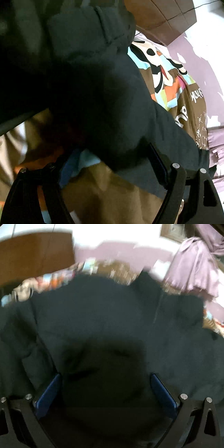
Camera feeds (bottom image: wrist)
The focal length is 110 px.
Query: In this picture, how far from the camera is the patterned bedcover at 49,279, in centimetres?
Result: Approximately 45.5 cm.
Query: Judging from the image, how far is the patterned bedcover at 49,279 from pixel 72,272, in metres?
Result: About 0.152 m apart.
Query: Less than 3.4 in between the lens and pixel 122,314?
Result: No.
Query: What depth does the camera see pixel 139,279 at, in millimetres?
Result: 238 mm from the camera.
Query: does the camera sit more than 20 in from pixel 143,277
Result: No.
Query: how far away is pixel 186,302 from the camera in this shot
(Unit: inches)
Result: 8.0 in from the camera.
